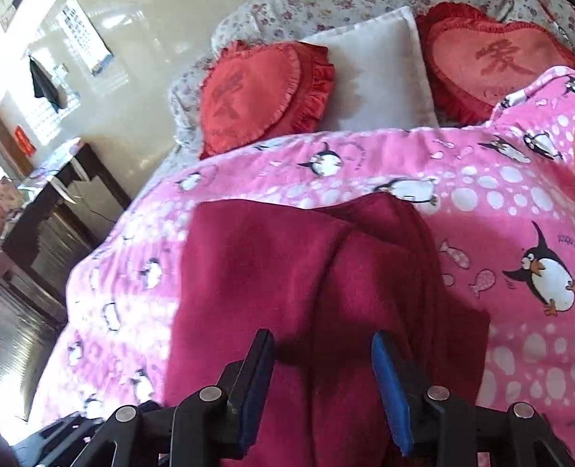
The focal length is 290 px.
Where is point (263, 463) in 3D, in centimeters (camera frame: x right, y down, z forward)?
(-1.4, 10.3, 10.2)

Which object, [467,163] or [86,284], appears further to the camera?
[86,284]

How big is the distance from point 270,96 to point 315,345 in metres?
0.568

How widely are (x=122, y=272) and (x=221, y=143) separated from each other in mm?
418

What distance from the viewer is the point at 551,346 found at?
11.6cm

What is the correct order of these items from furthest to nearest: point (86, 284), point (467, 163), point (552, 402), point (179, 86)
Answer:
point (179, 86), point (86, 284), point (467, 163), point (552, 402)

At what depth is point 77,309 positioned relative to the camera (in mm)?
443

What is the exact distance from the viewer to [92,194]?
1729mm

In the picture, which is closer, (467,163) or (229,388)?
(229,388)

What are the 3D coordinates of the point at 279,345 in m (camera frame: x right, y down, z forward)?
(-0.004, 0.051, 0.127)

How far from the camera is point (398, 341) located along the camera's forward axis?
0.360ft

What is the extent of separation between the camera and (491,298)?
14.8cm

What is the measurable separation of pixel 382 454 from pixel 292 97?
0.594m

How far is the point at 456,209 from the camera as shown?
176mm

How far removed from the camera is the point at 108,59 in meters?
1.070

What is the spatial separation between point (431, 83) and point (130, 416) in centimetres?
74.7

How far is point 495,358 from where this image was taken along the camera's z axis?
13.3 centimetres

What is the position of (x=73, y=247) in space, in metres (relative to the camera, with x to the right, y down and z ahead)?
(-1.881, 0.063, 2.060)

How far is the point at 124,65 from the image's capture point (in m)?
1.095

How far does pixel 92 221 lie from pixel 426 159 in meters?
2.455

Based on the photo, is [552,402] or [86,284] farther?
[86,284]

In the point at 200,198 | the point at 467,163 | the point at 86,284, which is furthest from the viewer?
the point at 86,284

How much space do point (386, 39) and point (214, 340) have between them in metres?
0.674
